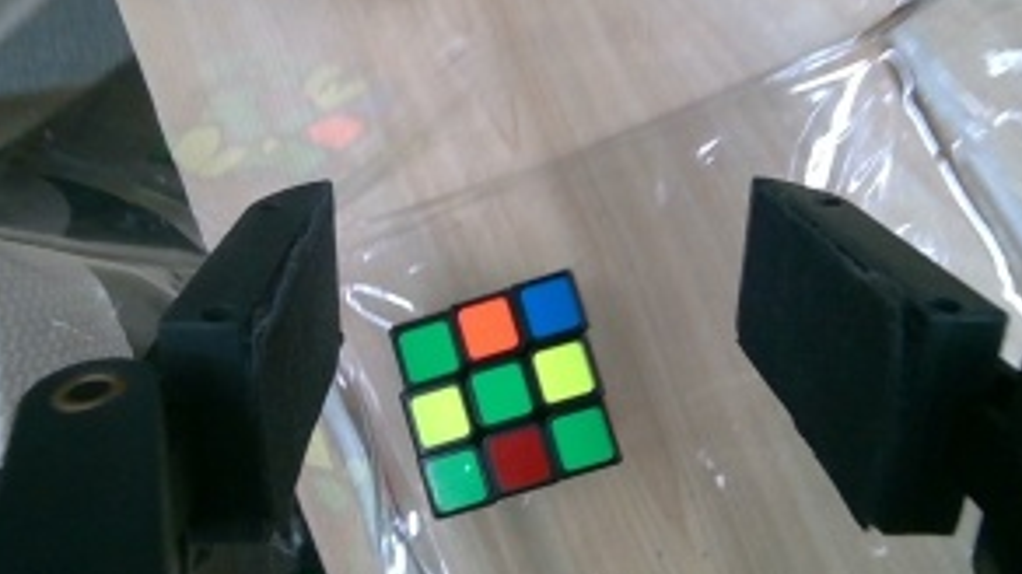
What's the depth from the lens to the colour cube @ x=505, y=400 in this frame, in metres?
0.216 metres.
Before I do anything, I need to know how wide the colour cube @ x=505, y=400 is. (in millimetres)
54 millimetres.
